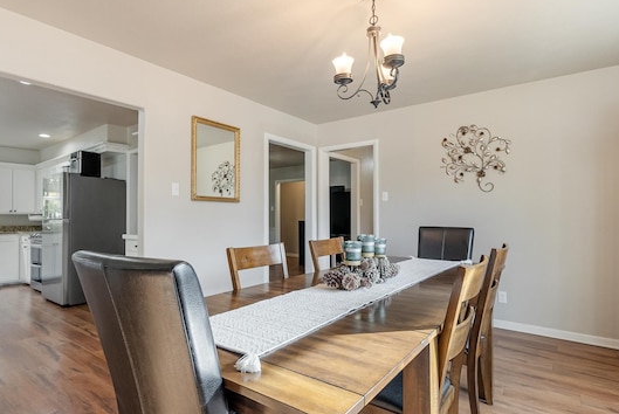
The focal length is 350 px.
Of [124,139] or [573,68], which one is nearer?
[573,68]

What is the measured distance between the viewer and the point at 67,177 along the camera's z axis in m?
3.93

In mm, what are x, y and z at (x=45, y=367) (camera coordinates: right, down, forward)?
(-1853, 1126, 2301)

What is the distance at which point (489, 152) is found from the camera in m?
3.43

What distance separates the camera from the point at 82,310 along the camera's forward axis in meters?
3.81

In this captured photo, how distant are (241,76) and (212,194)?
1.08 meters

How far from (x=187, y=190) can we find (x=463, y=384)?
2500mm

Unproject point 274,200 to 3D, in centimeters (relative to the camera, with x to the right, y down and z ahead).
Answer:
(-84, -14, 812)

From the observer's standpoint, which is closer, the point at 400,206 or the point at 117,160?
the point at 400,206

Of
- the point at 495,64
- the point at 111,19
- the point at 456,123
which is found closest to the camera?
the point at 111,19

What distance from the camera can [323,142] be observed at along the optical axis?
4.50 metres

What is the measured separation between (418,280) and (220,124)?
7.64 feet

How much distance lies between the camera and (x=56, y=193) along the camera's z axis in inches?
164

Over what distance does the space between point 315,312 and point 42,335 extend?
3.08m

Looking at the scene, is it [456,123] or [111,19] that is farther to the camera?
[456,123]

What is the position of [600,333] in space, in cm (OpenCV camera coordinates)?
(236, 104, 295)

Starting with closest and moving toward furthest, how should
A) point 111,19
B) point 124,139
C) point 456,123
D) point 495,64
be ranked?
point 111,19
point 495,64
point 456,123
point 124,139

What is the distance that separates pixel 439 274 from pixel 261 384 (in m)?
1.56

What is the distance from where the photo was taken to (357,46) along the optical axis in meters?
2.50

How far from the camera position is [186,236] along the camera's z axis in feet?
9.68

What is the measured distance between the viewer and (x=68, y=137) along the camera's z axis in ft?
16.4

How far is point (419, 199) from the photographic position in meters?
3.78

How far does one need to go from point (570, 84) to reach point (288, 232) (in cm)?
650
